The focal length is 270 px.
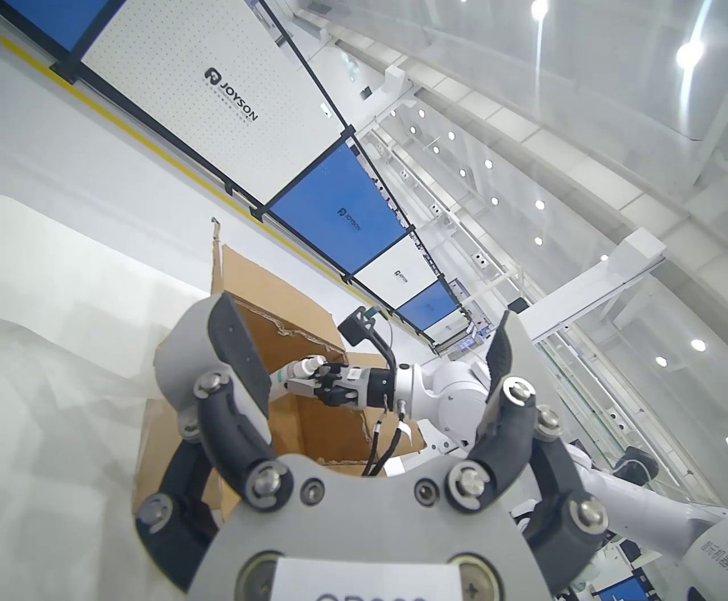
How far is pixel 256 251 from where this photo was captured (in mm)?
2175

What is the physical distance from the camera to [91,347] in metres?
0.347

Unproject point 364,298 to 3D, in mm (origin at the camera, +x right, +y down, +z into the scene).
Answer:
(-43, -37, 3944)

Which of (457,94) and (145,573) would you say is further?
(457,94)

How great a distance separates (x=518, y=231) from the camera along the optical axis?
647.1 centimetres

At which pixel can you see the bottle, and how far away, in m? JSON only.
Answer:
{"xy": [311, 367], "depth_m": 0.404}

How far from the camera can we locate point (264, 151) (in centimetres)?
216.7

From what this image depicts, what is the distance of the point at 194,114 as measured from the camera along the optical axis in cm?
180.5

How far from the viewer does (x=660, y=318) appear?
4.841m

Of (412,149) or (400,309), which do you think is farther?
(412,149)

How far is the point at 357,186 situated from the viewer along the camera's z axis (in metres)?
2.700

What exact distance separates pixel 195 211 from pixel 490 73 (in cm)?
604.6

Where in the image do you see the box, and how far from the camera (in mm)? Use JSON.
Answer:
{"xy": [266, 320], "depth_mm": 455}

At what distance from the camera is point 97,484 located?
274 mm

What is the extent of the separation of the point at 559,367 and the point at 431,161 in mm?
5960

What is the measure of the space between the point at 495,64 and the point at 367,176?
14.630 ft

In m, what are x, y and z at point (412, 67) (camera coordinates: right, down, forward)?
(1.030, -5.480, 6.134)

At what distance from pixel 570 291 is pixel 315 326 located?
223.71 inches

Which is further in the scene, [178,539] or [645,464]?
[645,464]
